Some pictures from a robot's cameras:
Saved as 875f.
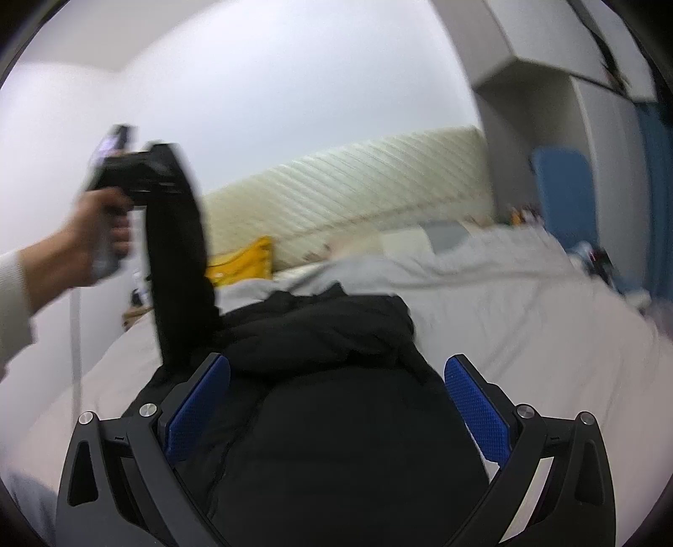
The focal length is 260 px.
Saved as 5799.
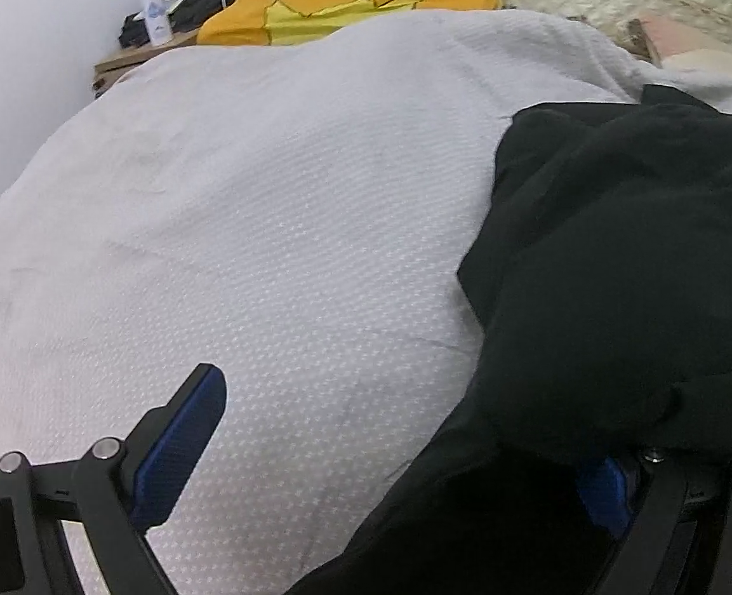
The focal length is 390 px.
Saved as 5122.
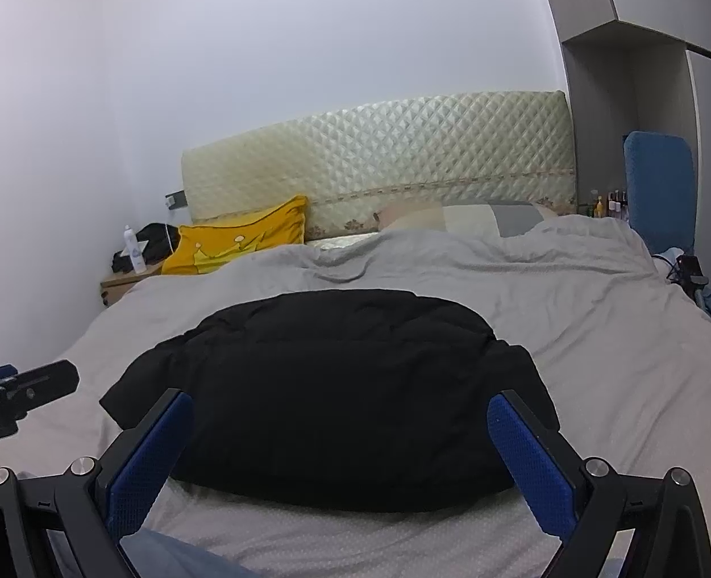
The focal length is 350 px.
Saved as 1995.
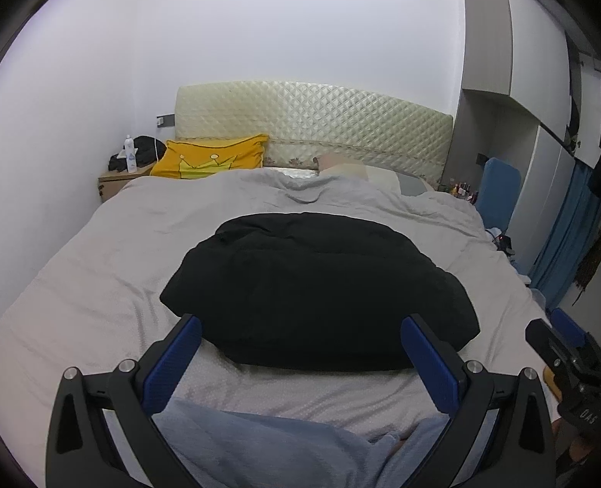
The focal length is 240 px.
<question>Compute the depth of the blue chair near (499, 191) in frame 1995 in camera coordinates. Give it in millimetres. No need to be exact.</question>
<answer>About 963 mm.</answer>
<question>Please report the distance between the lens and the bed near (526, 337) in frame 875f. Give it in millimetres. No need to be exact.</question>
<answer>I'd estimate 380 mm.</answer>
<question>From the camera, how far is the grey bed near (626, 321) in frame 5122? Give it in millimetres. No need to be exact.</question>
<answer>I'd estimate 543 mm.</answer>
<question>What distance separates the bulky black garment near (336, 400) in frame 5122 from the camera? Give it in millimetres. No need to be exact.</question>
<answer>The camera is 335 mm from the bulky black garment near (336, 400) in frame 5122.</answer>
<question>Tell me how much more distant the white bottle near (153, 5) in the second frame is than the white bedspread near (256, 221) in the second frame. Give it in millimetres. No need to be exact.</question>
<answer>364 mm farther.</answer>
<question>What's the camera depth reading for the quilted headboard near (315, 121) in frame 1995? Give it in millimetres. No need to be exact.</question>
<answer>About 1228 mm from the camera.</answer>
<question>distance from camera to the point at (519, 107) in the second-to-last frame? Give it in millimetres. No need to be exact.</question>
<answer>About 1145 mm from the camera.</answer>
